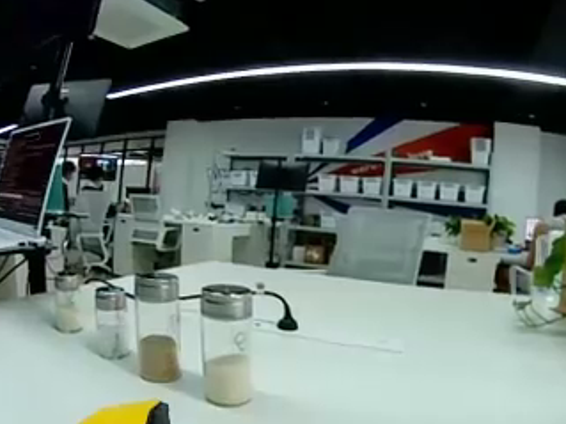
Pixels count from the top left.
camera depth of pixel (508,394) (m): 0.36
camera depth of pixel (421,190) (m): 4.73
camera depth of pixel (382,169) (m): 5.05
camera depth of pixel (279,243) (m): 5.04
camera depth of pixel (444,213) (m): 4.60
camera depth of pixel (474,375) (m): 0.42
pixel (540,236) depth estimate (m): 2.03
